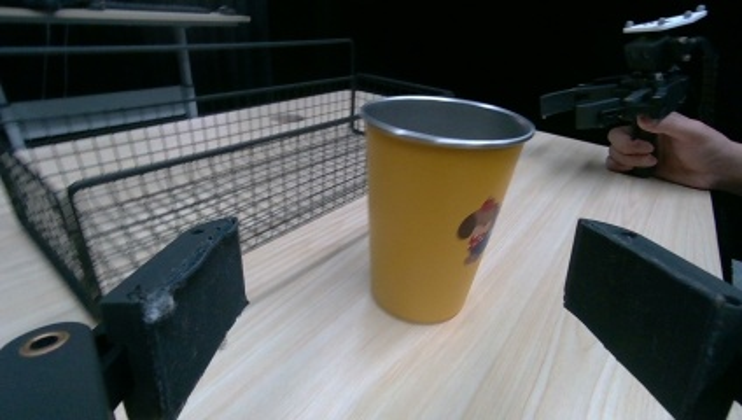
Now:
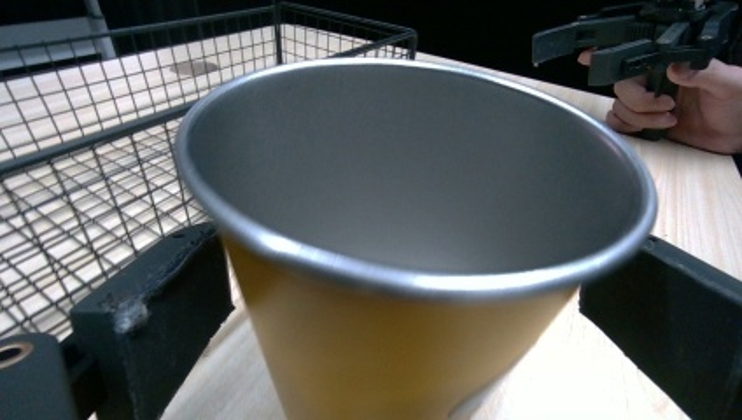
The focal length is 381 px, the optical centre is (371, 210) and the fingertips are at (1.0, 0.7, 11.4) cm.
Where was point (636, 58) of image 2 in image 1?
[608, 110]
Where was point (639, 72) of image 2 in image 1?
[615, 121]
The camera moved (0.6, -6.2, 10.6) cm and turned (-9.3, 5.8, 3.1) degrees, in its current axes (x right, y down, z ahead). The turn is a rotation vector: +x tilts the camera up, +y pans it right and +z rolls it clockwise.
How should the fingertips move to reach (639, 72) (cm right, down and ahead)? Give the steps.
In image 1: (615, 121)
Lens distortion: small
Corrected for the turn = (615, 121) rotated by (9.3, -5.8, -3.1) degrees = (568, 48)
Shift in x = 568 - 639 = -71 px
Pixels from centre = 568 - 371 = 197 px
Depth = (focal length * move right - pixels from centre * move ahead) / shift = (381 * 0.6 - 197 * 10.6) / (-71) = (228.6 - 2088.2) / (-71) = -1859.6 / (-71) = 26.2 cm
Right of the camera: about 18.7 cm
Down from the camera: about -9.6 cm
From the fingertips = (right, down, depth) - fingertips = (18.7, -9.6, 26.2) - (1.0, 0.7, 11.4) = (17.7, -10.3, 14.8) cm
Between the fingers? no
